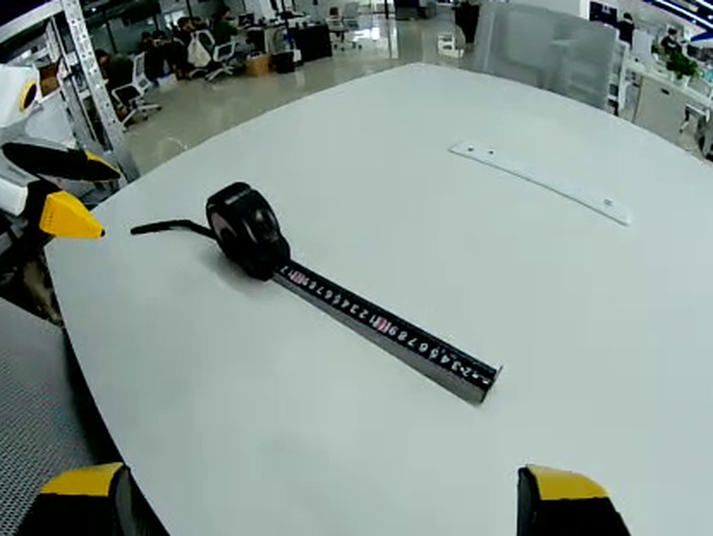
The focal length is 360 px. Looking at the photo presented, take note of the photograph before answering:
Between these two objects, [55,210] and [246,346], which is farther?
[246,346]

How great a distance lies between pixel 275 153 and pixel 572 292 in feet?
1.58

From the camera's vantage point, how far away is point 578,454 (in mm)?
208

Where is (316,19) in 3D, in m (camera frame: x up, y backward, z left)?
(3.952, -4.790, 0.491)

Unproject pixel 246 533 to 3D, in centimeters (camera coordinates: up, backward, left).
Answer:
(-17.3, -18.4, 6.8)

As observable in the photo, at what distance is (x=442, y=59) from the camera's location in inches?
157.93

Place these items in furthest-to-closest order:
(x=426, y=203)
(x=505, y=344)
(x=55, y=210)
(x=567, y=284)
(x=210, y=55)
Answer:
(x=210, y=55), (x=426, y=203), (x=567, y=284), (x=505, y=344), (x=55, y=210)

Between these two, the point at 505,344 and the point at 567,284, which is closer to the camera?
the point at 505,344

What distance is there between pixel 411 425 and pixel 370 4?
21.616 feet

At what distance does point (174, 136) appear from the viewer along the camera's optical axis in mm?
2939

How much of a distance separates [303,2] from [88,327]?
6.31 m

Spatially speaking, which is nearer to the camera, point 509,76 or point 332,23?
point 509,76

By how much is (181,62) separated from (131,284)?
18.949ft

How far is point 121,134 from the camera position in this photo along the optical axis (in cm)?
89.1

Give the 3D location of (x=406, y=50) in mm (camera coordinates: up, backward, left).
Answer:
(3024, -4410, -765)

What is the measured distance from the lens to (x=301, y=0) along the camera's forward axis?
187.52 inches

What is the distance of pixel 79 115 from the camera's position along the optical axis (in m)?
1.10

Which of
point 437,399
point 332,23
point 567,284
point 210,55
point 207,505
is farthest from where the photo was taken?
point 332,23

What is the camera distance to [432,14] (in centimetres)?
507.9

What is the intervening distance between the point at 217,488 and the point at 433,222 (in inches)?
13.48

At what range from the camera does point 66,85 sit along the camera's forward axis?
97.5 centimetres

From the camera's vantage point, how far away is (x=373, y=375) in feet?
0.89

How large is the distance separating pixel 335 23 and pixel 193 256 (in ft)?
19.45
